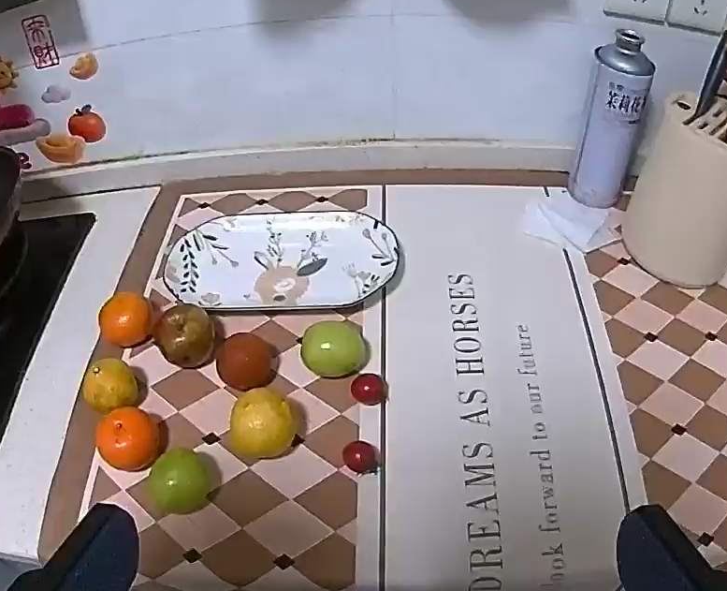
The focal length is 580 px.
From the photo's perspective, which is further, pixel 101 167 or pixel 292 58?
pixel 101 167

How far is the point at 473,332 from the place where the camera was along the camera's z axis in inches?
24.28

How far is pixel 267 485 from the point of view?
50.7cm

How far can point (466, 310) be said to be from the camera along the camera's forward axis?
63.8 cm

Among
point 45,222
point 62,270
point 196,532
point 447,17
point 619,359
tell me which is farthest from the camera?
point 45,222

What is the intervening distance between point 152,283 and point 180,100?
0.262 metres

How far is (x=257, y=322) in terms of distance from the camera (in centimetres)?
64.1

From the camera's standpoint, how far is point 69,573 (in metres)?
0.078

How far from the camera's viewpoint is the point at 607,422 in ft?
1.739

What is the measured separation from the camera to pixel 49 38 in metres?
0.656

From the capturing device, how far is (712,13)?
59.7 cm

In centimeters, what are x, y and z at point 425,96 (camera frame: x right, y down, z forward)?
(8.2, -26.8, 74.7)

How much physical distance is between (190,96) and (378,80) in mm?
257

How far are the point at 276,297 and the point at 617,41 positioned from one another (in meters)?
0.514

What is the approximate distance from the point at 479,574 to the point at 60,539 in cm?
39.4

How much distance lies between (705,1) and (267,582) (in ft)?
2.737

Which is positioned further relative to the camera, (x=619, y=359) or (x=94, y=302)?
(x=94, y=302)

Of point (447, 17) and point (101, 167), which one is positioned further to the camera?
point (101, 167)

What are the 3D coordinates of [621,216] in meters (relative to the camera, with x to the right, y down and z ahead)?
(0.354, -0.113, 0.738)

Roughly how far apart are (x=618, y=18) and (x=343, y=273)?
1.588 ft

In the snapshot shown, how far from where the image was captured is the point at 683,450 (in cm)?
50.0

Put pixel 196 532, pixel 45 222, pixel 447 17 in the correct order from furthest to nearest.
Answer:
1. pixel 45 222
2. pixel 447 17
3. pixel 196 532

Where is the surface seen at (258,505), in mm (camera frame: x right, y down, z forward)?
(-96, 188, 494)
